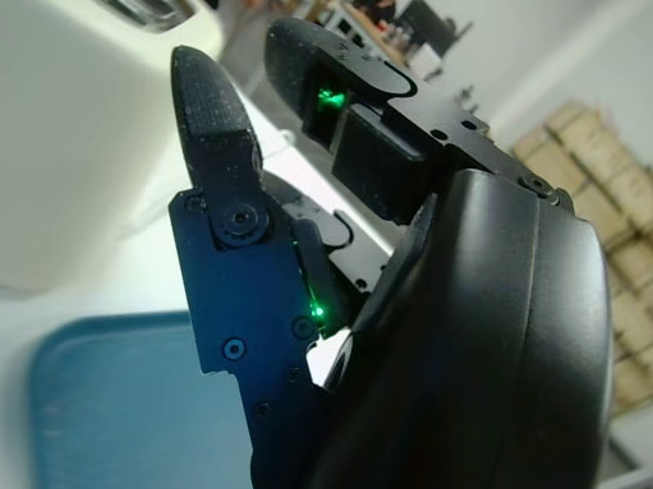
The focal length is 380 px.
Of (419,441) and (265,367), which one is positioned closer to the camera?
(419,441)

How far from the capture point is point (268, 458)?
6.7 centimetres

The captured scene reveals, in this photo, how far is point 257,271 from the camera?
0.08 m

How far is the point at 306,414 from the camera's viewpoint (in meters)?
0.07

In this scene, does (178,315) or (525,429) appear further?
(178,315)

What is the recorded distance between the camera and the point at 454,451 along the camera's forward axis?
0.160ft

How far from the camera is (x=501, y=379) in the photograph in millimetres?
52

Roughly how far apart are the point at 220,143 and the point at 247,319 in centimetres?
3.7

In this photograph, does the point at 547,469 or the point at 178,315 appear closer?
the point at 547,469

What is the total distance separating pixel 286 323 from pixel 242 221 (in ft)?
0.07

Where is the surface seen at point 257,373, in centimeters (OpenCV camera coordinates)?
(-1.3, 2.4, 7.1)

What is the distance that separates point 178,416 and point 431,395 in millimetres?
256

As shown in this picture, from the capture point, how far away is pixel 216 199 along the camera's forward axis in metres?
0.08

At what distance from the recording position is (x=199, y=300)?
0.243 feet

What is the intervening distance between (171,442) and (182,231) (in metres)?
0.23

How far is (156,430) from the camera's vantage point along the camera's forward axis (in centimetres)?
24.5

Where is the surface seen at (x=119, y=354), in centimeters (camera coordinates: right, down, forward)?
(-14.1, 7.5, 26.1)
